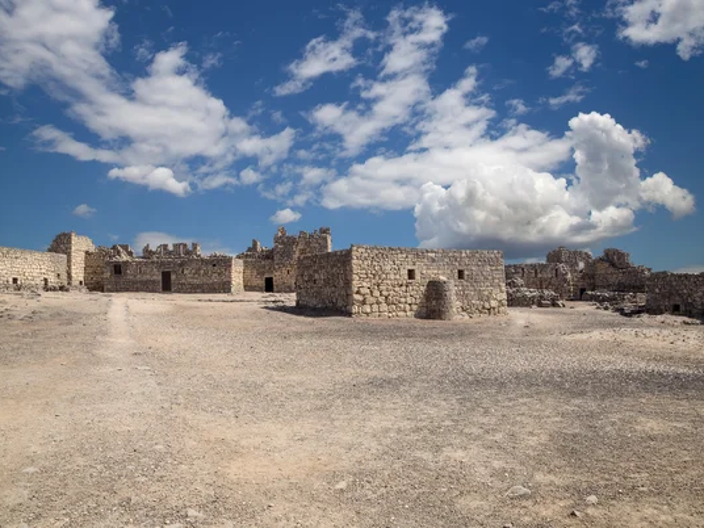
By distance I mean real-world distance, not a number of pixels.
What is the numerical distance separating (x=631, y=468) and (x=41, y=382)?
7.24m

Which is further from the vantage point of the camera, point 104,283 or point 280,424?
point 104,283

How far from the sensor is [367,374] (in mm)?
8146

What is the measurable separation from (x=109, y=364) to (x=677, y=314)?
21652mm

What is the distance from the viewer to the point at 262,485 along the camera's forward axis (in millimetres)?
3808

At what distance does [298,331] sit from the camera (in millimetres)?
13742

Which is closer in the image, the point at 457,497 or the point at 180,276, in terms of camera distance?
the point at 457,497

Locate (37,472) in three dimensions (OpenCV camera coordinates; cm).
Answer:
(-255, 169, 388)

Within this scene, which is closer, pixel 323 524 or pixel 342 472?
pixel 323 524

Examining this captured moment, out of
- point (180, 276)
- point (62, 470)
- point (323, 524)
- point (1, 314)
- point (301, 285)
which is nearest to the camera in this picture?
point (323, 524)

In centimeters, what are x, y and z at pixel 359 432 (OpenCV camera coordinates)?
(8, 179, 506)

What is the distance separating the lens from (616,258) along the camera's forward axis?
37325mm

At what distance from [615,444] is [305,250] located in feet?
95.8

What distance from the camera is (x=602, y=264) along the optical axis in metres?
38.0

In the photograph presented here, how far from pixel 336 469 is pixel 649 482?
8.17 ft

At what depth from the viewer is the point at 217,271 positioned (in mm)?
30986

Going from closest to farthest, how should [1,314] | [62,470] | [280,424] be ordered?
[62,470] → [280,424] → [1,314]

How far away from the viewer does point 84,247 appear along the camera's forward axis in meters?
35.0

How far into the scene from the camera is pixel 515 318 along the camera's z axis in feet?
63.2

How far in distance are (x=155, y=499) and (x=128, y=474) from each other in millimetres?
531

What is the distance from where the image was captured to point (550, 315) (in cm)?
2098

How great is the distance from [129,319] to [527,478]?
12.7 meters

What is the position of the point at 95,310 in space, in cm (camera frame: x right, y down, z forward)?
(-811, 148, 1514)
